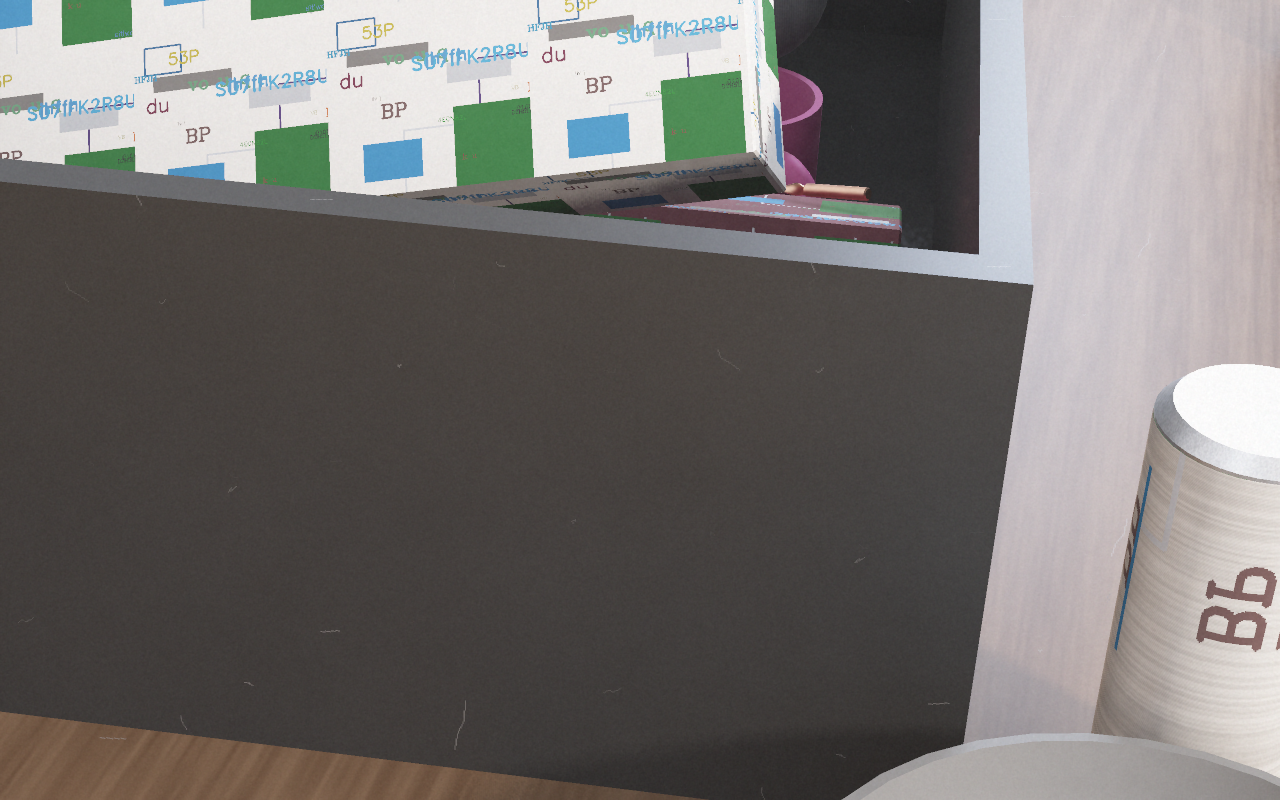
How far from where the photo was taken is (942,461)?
535 millimetres

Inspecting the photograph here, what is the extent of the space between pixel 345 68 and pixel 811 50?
1.484 feet

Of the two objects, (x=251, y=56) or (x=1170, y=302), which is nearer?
(x=251, y=56)

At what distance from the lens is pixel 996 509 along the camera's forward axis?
540 mm

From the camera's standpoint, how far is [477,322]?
53.3cm

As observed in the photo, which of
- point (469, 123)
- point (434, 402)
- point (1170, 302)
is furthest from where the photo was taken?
point (1170, 302)

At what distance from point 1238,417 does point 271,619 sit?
0.261 metres

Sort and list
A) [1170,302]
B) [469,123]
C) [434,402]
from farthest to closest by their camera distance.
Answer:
[1170,302] > [469,123] > [434,402]

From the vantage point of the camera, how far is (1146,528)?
0.543 m

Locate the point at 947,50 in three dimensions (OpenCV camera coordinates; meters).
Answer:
(0.139, -0.158, 0.978)

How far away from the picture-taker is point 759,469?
54.4cm

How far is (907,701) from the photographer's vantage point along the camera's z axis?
574mm

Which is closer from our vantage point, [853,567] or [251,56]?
[853,567]

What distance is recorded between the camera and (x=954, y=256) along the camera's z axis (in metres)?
0.518

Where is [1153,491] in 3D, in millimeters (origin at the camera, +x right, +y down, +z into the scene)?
(128, 23, 537)

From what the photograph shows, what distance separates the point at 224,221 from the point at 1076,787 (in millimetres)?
255

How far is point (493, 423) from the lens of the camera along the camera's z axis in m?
0.547

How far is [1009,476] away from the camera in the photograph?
2.462 feet

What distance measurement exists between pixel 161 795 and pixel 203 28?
24.0cm

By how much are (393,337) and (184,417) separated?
0.209ft

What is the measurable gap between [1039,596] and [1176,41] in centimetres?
51.3

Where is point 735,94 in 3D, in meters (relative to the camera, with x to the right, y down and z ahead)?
(0.028, -0.090, 0.633)
